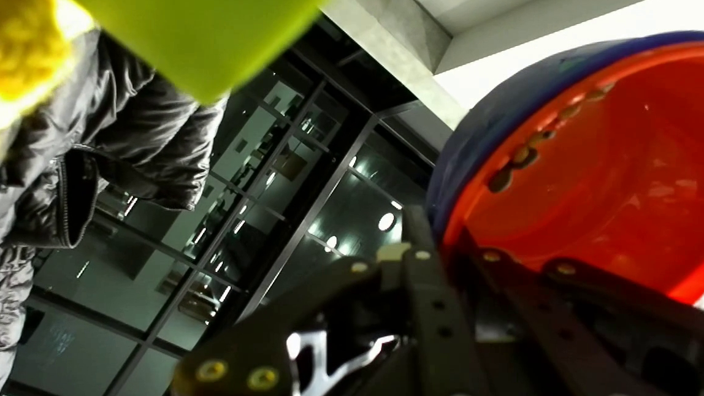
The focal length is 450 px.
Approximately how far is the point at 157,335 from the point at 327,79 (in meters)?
3.114

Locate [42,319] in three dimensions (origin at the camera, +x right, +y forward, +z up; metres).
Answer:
(-2.871, 4.197, -1.131)

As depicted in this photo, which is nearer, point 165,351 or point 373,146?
point 165,351

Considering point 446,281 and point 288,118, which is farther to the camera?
point 288,118

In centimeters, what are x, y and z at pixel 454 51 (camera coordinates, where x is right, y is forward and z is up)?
(99.1, 434.5, 142.1)

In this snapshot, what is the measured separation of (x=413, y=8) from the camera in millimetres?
4380

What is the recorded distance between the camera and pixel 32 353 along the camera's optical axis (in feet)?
13.701

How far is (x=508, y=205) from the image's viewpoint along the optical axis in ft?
0.656

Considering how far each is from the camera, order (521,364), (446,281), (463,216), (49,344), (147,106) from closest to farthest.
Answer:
(521,364) → (446,281) → (463,216) → (147,106) → (49,344)

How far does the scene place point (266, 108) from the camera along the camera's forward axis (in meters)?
4.703

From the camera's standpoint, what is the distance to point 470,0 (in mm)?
3969

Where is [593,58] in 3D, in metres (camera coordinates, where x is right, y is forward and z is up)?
(0.065, 0.120, 0.037)

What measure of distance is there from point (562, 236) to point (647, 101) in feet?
0.222

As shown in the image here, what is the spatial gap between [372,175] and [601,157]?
4983 millimetres

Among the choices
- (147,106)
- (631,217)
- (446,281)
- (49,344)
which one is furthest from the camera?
(49,344)

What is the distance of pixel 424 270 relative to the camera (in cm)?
11.9

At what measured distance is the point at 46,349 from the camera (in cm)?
421.3

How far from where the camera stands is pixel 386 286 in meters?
0.121

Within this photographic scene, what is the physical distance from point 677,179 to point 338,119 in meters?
4.795

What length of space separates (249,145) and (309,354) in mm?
4711

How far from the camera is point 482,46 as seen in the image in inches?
155.38

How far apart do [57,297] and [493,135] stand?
505.7 centimetres

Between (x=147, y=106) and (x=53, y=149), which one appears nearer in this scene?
(x=53, y=149)
